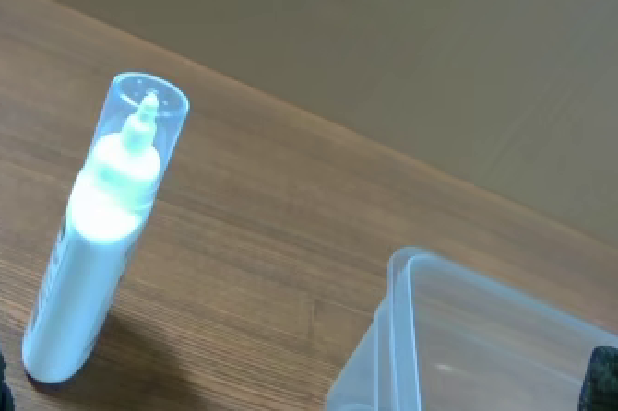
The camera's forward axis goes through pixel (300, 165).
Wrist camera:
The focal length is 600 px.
1. What is the position of the bottle in m, measured from the camera along the axes x right, y down, z forward?
(-0.058, -0.019, 0.221)
